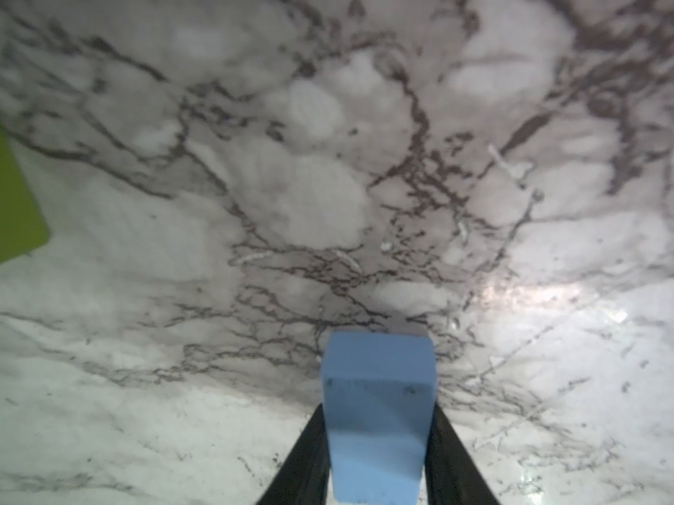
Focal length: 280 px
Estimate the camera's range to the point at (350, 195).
6.3 centimetres
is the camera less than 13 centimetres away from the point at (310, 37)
yes
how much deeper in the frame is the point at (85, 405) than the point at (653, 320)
5.9 centimetres
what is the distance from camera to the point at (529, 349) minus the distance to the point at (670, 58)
3.1 centimetres
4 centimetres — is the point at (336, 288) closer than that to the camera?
no
